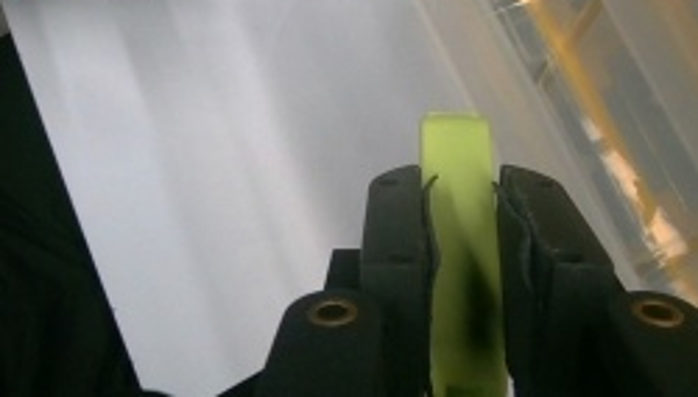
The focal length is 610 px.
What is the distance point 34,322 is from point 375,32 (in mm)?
328

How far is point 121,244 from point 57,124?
100mm

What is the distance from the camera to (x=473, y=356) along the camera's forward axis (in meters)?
0.096

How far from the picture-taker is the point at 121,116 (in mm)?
451

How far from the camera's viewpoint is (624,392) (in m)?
0.062

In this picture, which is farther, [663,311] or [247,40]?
[247,40]

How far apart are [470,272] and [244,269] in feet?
1.122

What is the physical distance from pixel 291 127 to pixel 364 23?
0.312 ft

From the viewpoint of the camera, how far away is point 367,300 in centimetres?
7.4

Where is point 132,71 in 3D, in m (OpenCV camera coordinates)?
(-0.155, -0.092, 0.457)

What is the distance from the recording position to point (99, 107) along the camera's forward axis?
0.454m

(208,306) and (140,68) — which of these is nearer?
(208,306)

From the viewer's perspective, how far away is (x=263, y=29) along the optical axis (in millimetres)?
458

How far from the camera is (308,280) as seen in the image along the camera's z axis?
421 millimetres

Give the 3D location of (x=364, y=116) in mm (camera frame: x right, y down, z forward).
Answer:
(12, -59, 441)

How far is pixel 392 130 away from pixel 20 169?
0.291m

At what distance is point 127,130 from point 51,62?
0.077m

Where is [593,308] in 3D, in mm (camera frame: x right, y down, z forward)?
(31, 14, 74)

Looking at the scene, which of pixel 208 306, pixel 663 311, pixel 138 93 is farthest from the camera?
pixel 138 93

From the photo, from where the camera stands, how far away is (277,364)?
2.52 inches

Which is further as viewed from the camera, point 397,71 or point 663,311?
point 397,71

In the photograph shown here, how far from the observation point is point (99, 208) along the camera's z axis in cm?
43.9

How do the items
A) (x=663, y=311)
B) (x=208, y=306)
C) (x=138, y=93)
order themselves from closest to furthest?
1. (x=663, y=311)
2. (x=208, y=306)
3. (x=138, y=93)
